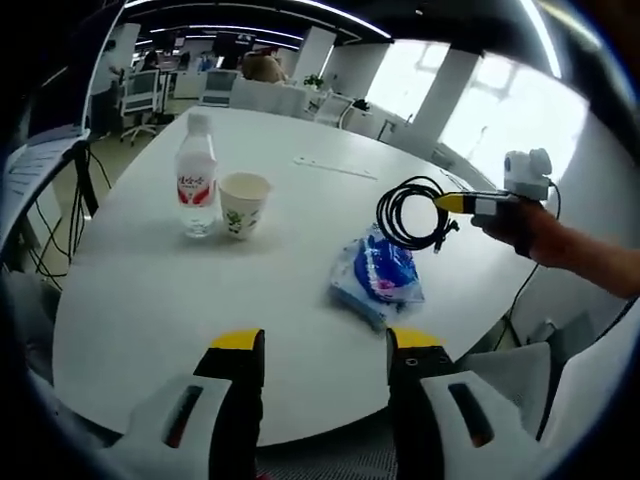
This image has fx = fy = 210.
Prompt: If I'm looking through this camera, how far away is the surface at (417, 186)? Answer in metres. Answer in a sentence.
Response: The surface at (417, 186) sits 0.284 metres from the camera.

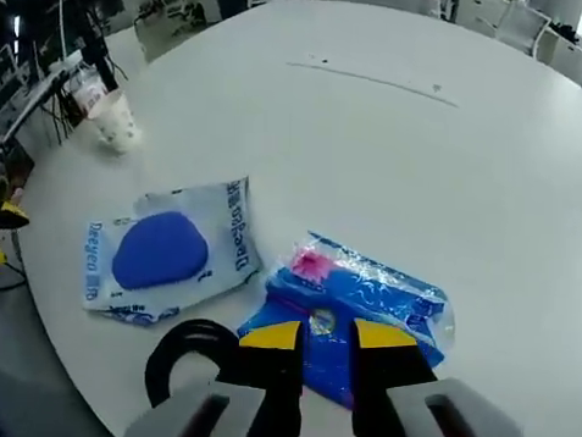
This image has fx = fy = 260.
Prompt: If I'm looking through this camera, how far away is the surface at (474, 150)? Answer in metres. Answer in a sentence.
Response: The surface at (474, 150) sits 0.249 metres from the camera.

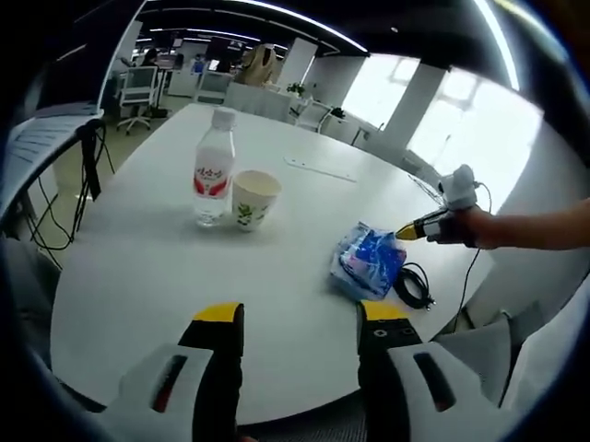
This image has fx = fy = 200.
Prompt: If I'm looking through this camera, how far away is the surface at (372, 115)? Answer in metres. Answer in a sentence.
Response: The surface at (372, 115) sits 3.377 metres from the camera.

